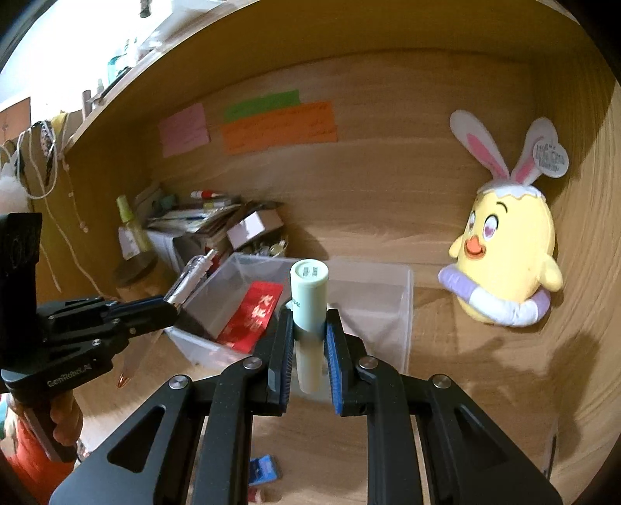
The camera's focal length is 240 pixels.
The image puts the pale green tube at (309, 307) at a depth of 0.100 meters.
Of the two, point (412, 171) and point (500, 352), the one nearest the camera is point (500, 352).
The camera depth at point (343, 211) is 0.388 meters.
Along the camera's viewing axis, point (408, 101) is 0.258 meters out.
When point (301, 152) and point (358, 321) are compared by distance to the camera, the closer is point (358, 321).
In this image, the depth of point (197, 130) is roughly 0.386 meters.
